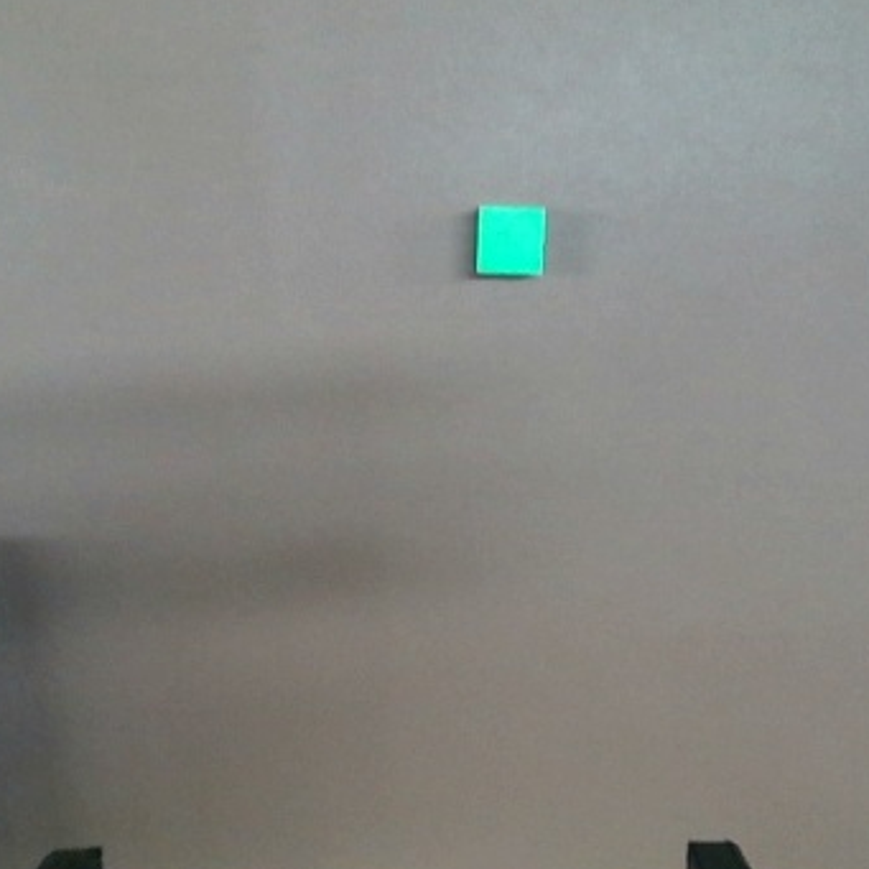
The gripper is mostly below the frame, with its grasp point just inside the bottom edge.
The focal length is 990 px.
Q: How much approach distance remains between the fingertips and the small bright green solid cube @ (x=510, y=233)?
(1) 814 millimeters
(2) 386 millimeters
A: (2) 386 millimeters
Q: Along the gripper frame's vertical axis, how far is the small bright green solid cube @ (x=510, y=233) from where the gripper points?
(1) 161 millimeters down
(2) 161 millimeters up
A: (2) 161 millimeters up
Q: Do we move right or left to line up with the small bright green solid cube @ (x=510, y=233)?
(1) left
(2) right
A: (2) right
